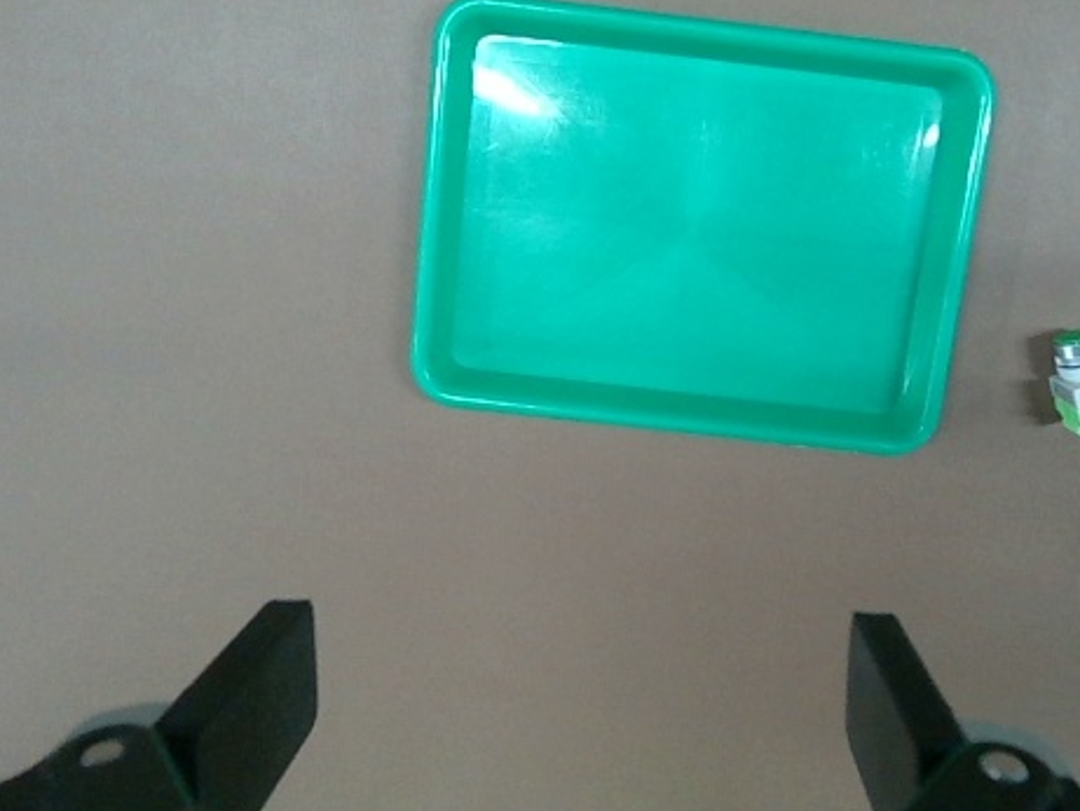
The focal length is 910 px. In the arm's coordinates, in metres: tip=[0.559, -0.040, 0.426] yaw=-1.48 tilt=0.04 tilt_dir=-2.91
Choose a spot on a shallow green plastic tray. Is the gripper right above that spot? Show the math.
Shallow green plastic tray: pixel (696, 223)
Spot straight below the gripper: (620, 331)
Gap right in the image ≈ 0.050 m
Gap up in the image ≈ 0.069 m
Image right, in the arm's axes = (cos(yaw), sin(yaw)) = (cos(-1.48), sin(-1.48)) = (0.091, -0.996)
Image up, in the arm's axes = (-sin(yaw), cos(yaw)) = (0.996, 0.091)
Move = gap right × image right + gap up × image up = 0.050 × (0.091, -0.996) + 0.069 × (0.996, 0.091) = (0.073, -0.044) m
Target = tip + move = (0.559, -0.040) + (0.073, -0.044) = (0.632, -0.084) m
Length of the move = √(0.073² + (-0.044)²) = 0.085 m
Lined up (within 0.02 m)? 0.085 ≥ 0.02, so no
